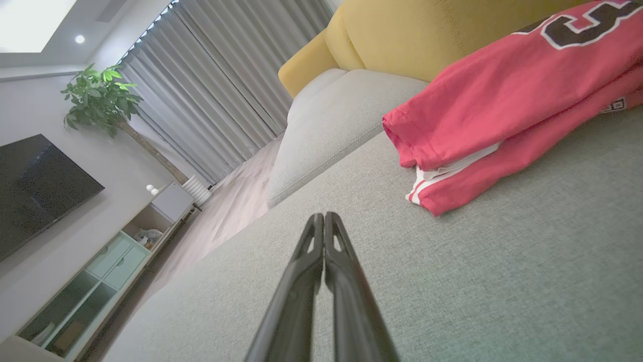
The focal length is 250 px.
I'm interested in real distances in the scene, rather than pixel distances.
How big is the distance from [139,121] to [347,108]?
390.1 centimetres

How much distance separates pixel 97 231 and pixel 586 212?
10.063ft

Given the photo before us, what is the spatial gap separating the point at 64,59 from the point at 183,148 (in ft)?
5.397

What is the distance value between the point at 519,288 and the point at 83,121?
3.845 metres

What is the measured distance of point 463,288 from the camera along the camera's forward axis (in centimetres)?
16.0

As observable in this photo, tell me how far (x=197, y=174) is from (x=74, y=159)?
5.319 ft

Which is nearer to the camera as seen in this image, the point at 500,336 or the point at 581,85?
the point at 500,336

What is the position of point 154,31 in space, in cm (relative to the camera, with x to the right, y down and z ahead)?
(-212.2, -215.3, 303.5)

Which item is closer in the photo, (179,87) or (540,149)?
(540,149)

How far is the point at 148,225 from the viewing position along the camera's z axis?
2.616 metres

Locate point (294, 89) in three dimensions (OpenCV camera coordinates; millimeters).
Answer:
(-302, -1214, 2692)

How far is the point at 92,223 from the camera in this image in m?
2.212

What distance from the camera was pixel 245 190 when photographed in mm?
2424

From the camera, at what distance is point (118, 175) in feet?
8.916

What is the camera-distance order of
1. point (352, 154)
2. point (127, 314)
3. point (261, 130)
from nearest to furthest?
1. point (352, 154)
2. point (127, 314)
3. point (261, 130)

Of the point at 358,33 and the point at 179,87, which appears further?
the point at 179,87

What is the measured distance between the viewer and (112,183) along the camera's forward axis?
260.5 cm

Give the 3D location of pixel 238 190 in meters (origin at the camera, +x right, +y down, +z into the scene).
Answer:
(-0.888, -0.111, 2.620)

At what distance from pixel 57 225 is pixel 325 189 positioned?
2.737 m

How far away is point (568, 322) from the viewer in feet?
0.392

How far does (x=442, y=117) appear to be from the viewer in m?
0.244

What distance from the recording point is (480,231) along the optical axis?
0.179m

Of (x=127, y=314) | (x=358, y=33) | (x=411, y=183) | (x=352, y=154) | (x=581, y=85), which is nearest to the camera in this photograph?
(x=581, y=85)
